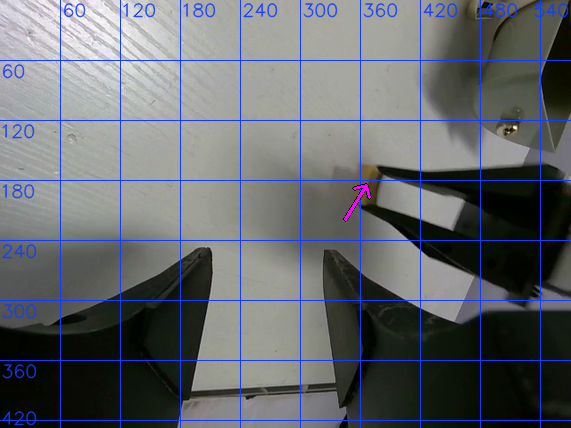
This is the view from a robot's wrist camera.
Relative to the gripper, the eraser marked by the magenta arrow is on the right.
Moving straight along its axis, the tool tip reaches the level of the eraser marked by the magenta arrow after 0.114 m.
